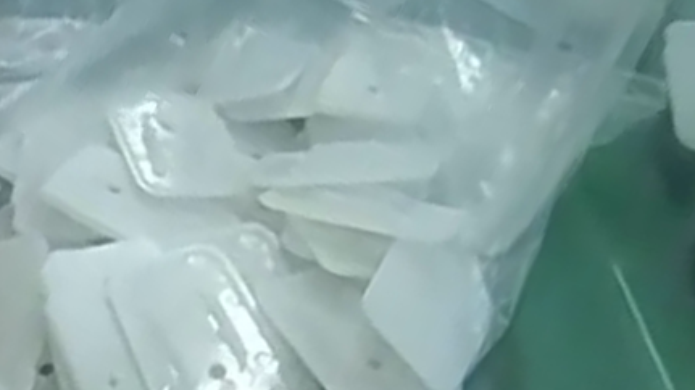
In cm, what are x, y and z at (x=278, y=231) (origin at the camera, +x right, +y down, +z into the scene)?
(-2.4, 1.3, 43.1)

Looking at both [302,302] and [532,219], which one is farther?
[532,219]

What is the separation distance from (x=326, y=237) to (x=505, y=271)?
0.070 m

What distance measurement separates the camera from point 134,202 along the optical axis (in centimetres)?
43.8

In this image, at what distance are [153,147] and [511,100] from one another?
0.443 feet

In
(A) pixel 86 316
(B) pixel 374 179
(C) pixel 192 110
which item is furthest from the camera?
(C) pixel 192 110

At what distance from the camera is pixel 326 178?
44.8 cm

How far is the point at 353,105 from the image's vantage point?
0.496 meters

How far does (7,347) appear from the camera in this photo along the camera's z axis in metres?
0.408

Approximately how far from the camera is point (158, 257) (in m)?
0.417

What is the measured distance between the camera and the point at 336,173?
45.3 centimetres

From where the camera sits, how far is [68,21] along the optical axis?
419mm

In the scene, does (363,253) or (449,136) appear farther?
(449,136)

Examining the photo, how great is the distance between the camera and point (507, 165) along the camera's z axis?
1.512ft

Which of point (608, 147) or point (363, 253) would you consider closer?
point (363, 253)

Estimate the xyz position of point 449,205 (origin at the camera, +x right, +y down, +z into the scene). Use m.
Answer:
(0.036, 0.004, 0.445)

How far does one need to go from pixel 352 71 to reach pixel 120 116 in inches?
3.71

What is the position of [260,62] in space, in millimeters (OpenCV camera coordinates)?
(-35, -54, 509)

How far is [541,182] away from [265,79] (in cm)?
12.1

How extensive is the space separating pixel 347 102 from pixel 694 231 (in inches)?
5.51

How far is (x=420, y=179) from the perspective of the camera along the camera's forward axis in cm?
45.4

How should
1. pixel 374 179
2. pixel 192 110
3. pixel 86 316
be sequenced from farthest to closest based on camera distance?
pixel 192 110
pixel 374 179
pixel 86 316

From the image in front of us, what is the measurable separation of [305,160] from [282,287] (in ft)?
0.221
